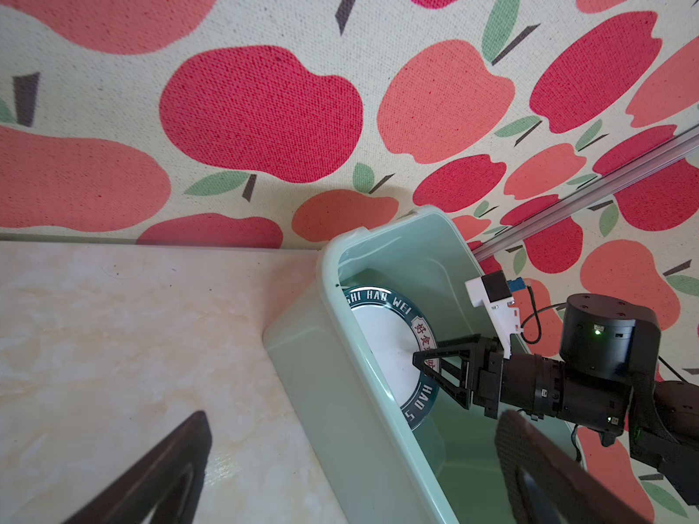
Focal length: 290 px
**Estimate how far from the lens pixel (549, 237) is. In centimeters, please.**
About 72.8 centimeters

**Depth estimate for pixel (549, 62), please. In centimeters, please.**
About 31.4 centimeters

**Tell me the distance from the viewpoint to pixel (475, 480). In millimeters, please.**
About 411 millimeters

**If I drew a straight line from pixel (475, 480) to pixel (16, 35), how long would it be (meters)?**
About 0.598 meters

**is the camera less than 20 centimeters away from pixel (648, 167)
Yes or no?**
No

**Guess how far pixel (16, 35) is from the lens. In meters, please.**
About 0.167 meters

